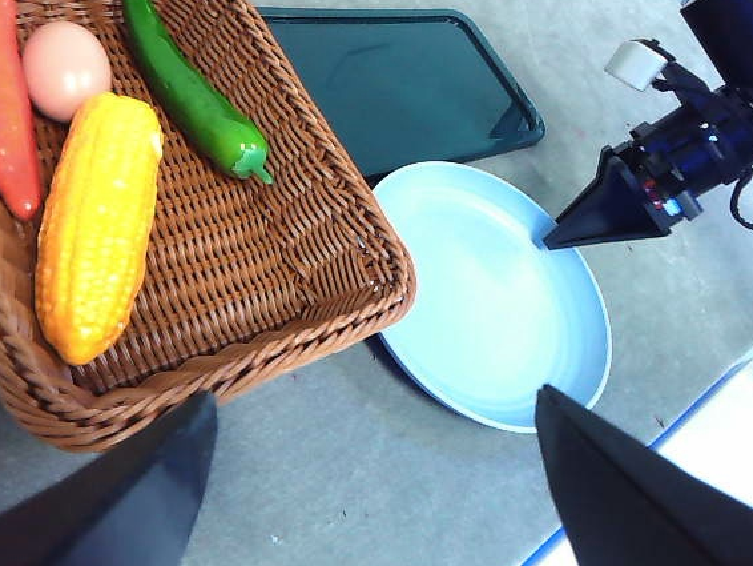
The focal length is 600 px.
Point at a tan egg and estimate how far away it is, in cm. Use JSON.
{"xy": [65, 59], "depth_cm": 30.8}
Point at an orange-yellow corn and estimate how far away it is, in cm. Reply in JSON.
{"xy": [100, 204], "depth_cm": 27.1}
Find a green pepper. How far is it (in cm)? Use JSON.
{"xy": [216, 128], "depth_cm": 33.9}
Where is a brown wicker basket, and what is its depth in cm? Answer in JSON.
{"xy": [269, 279], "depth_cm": 34.5}
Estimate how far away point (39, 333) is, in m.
0.252
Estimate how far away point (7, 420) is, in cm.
26.1
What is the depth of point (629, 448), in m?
0.093
